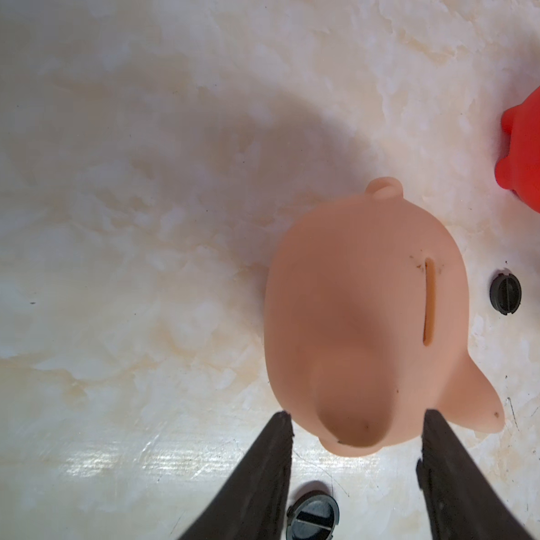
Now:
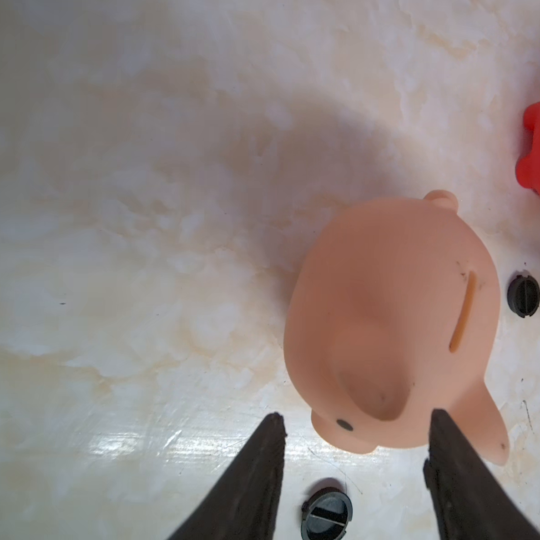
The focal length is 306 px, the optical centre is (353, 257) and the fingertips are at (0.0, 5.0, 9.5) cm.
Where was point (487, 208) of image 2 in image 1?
[468, 208]
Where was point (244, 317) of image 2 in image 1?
[226, 316]
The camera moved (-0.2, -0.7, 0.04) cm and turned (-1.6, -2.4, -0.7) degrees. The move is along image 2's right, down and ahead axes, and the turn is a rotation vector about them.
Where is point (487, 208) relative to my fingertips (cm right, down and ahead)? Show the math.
Match in image 1: (468, 208)
Lens distortion: small
Without the rotation = (468, 208) rotated by (1.6, 2.4, 0.7) degrees = (484, 200)
Disparity in y = 200 - 208 = -8 px, too small to triangulate
Depth by eye ≈ 26.1 cm
Right of the camera ≈ 11.4 cm
Down from the camera ≈ -3.9 cm
From the fingertips = (right, down, depth) - fingertips = (11.4, -3.9, 26.1) - (0.0, 5.0, 9.5) = (11.4, -8.9, 16.6) cm
Is that point where the fingertips would close? no
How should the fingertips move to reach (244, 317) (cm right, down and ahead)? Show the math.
Match in image 1: (226, 316)
Lens distortion: small
Without the rotation = (226, 316) rotated by (1.6, 2.4, 0.7) degrees = (241, 305)
Disparity in y = 305 - 317 = -12 px
Pixels from centre = 305 - 257 = 48 px
Depth = (focal length * move down - pixels from centre * move ahead) / disparity = (306 * (-0.7) - 48 * 0.04) / (-12) = (-214.2 - 1.92) / (-12) = -216.12 / (-12) = 18.0 cm
Right of the camera ≈ -6.5 cm
Down from the camera ≈ 3.3 cm
From the fingertips = (right, down, depth) - fingertips = (-6.5, 3.3, 18.0) - (0.0, 5.0, 9.5) = (-6.5, -1.7, 8.5) cm
Is that point where the fingertips would close? no
